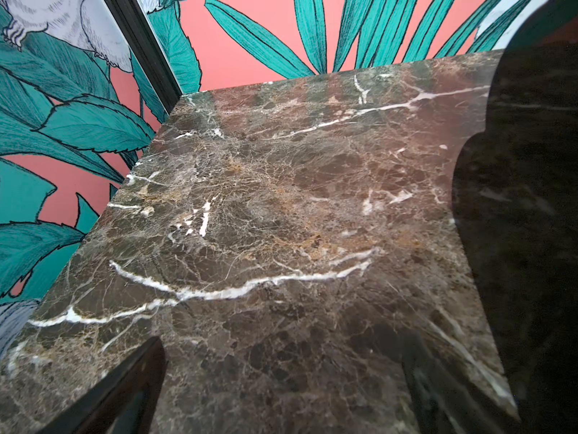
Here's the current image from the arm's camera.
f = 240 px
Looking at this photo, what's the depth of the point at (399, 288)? 162mm
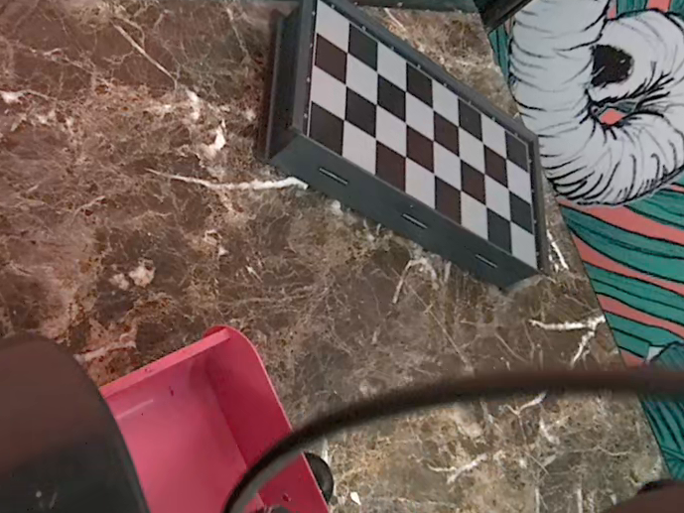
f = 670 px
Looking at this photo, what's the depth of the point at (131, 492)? 118mm
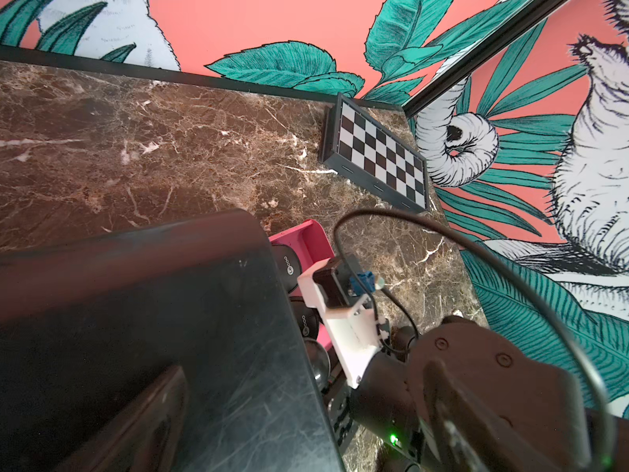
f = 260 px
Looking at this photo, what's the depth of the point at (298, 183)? 405mm
